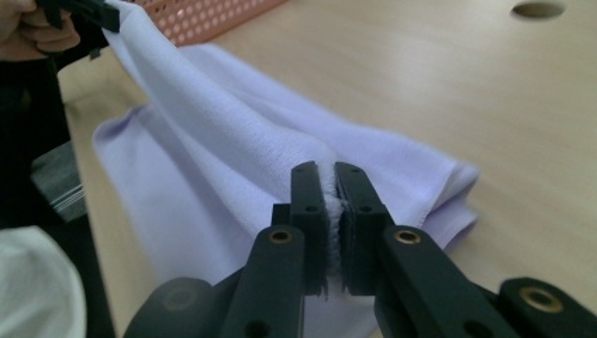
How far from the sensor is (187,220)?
0.846 feet

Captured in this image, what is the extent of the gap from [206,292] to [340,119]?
270mm

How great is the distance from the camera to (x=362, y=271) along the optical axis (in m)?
0.079

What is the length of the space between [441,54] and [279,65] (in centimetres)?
19.7

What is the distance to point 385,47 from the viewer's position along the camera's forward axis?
379 mm

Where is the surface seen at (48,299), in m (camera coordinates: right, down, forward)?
(-0.237, 0.124, 0.289)

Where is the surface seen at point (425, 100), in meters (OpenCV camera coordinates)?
(0.125, -0.066, 0.298)

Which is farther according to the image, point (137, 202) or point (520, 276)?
point (137, 202)

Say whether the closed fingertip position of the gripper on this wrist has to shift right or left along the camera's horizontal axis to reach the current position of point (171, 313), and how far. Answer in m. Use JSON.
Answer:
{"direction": "left", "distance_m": 0.029}

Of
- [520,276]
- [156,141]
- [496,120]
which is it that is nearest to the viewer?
[520,276]

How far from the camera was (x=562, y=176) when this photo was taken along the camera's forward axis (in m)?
0.215

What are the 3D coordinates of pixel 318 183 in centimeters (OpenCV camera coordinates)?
(0.6, 0.5, 9.4)

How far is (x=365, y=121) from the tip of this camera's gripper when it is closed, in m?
0.200

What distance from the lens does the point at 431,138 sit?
26.5 centimetres

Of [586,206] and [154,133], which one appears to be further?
[154,133]

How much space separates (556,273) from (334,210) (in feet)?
0.561

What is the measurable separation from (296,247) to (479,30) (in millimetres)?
407

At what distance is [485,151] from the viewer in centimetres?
24.4

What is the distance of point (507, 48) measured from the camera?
0.324 m

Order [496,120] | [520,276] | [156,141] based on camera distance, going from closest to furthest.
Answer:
[520,276] → [496,120] → [156,141]

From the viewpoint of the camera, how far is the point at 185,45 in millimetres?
482

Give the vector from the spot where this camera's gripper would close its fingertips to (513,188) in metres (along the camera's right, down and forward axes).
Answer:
(0.145, 0.007, 0.105)

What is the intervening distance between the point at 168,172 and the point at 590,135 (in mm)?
360

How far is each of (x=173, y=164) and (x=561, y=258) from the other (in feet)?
1.032

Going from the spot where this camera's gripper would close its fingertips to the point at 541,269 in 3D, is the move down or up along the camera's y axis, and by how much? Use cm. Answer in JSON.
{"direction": "down", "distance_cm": 5.3}

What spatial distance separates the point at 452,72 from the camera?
0.318 meters
